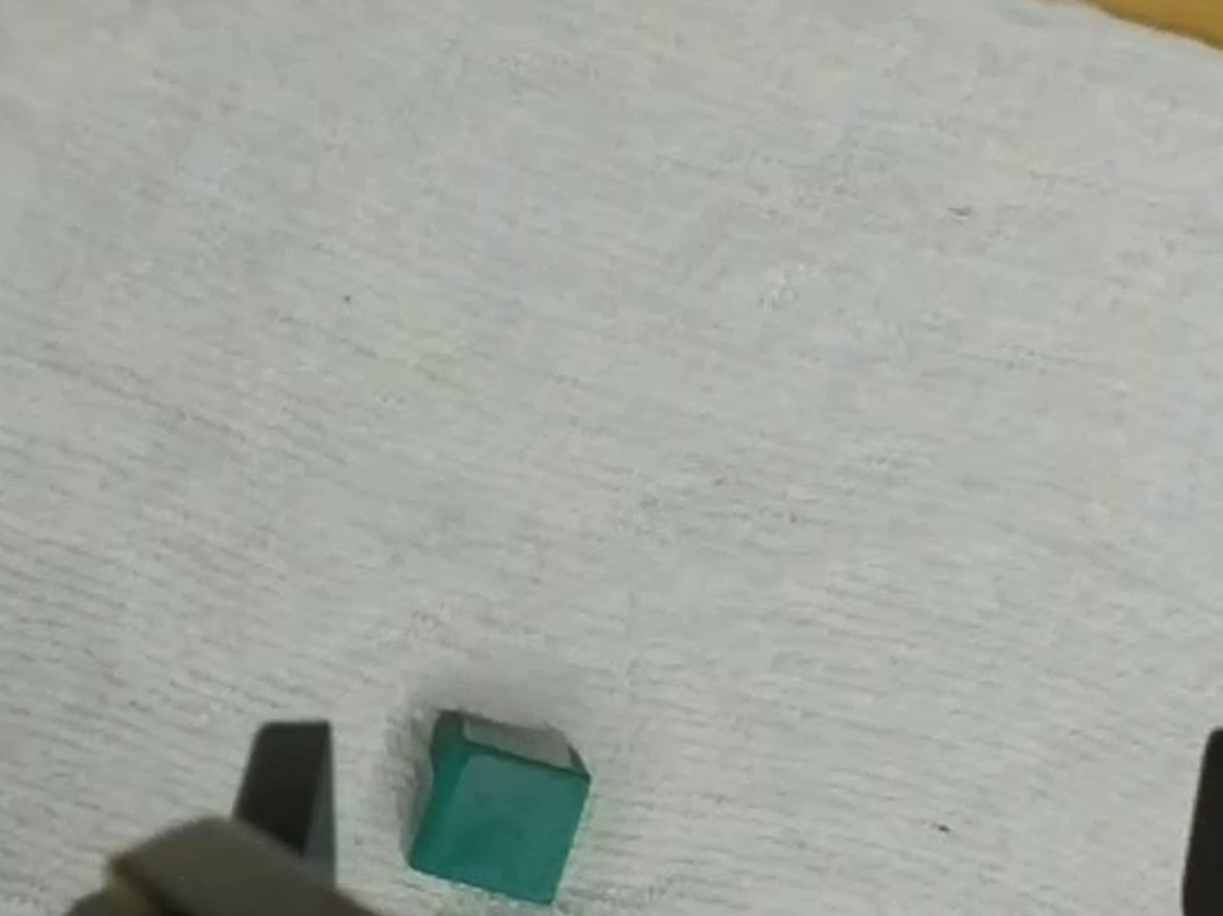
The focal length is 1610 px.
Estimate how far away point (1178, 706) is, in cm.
39.8
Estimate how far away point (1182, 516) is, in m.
0.390
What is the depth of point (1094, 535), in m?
0.388
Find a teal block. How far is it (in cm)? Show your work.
Position in the image: (496, 816)
Edges: (483, 891), (517, 726)
Size in the image = sqrt((517 - 483)**2 + (891 - 726)**2) = 168 px
True size ~ 3.8 cm
Depth = focal length * true size / size in the image = 1610 * 3.8 / 168 = 36.4 cm
